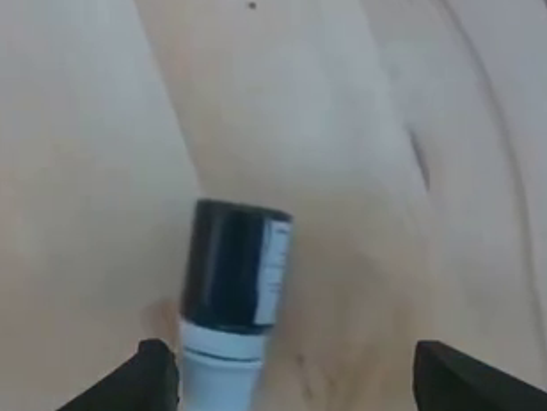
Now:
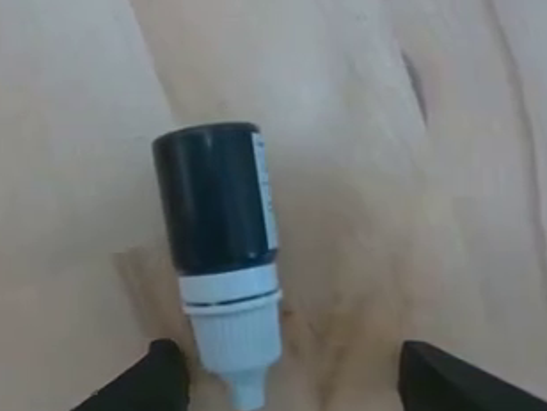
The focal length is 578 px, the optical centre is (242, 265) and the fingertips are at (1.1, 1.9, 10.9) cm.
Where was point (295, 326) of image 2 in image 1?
[308, 371]
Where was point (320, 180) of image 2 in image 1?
[333, 241]
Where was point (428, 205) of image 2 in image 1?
[430, 266]
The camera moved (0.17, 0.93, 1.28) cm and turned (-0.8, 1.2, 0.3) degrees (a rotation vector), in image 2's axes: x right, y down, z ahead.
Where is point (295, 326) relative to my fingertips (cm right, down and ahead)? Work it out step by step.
Same point in image 1: (308, 371)
Lens distortion: small
Without the rotation = (308, 371) rotated by (0.8, -1.2, -0.3) degrees = (296, 362)
Disparity in y = 362 - 326 = 36 px
Pixels from centre = 362 - 265 = 97 px
Depth = (focal length · move down - pixels from centre · move ahead) / disparity = (578 · 0.93 - 97 · 1.28) / 36 = (537.54 - 124.16) / 36 = 413.38 / 36 = 11.5 cm
Right of the camera = (x - centre x) · depth / focal length = (295 - 242) · 11.5 / 578 = 1.1 cm
Down from the camera = (y - centre y) · depth / focal length = (326 - 265) · 11.5 / 578 = 1.2 cm
From the fingertips = (right, down, depth) - fingertips = (1.1, 1.2, 11.5) - (1.1, 1.9, 10.9) = (0.0, -0.7, 0.6) cm
Between the fingers? maybe
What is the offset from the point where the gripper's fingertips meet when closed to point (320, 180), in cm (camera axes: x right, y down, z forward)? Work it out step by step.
Same point in image 1: (333, 241)
Lens distortion: small
Without the rotation = (333, 241) rotated by (0.8, -1.2, -0.3) degrees = (321, 233)
Disparity in y = 233 - 180 = 53 px
Pixels from centre = 233 - 265 = -32 px
Depth = (focal length · move down - pixels from centre · move ahead) / disparity = (578 · 0.93 - (-32) · 1.28) / 53 = (537.54 - (-40.96)) / 53 = 578.5 / 53 = 10.9 cm
Right of the camera = (x - centre x) · depth / focal length = (320 - 242) · 10.9 / 578 = 1.5 cm
Down from the camera = (y - centre y) · depth / focal length = (180 - 265) · 10.9 / 578 = -1.6 cm
From the fingertips = (right, down, depth) - fingertips = (1.5, -1.6, 10.9) - (1.1, 1.9, 10.9) = (0.4, -3.5, 0.0) cm
Between the fingers? no
